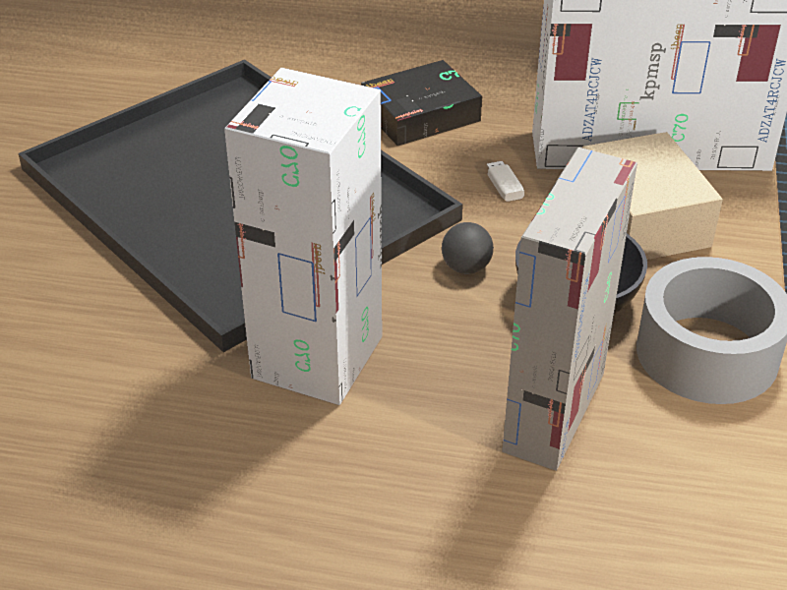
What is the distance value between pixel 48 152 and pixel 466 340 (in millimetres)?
415

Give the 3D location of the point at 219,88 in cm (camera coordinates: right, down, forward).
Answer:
(-16.1, -19.2, 114.4)

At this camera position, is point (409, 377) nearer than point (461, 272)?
Yes

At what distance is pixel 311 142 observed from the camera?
713mm

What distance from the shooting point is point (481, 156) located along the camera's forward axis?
106.6 centimetres

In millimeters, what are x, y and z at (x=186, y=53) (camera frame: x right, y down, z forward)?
(-201, -235, 1197)

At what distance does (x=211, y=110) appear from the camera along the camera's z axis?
1.115m

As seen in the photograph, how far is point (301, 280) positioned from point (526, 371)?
153 millimetres

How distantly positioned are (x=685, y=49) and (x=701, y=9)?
36 mm

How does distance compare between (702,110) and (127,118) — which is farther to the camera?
(127,118)

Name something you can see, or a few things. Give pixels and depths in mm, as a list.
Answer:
- ball (467,248): 921 mm

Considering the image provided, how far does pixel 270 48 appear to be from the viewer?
3.950 feet

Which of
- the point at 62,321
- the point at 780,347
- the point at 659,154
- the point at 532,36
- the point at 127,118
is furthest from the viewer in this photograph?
the point at 532,36

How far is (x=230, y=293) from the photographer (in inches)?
36.48

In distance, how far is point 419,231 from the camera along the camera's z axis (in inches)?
38.09

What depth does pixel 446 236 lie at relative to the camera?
934 millimetres

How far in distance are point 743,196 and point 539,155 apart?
0.564ft

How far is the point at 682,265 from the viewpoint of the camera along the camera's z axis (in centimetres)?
88.2
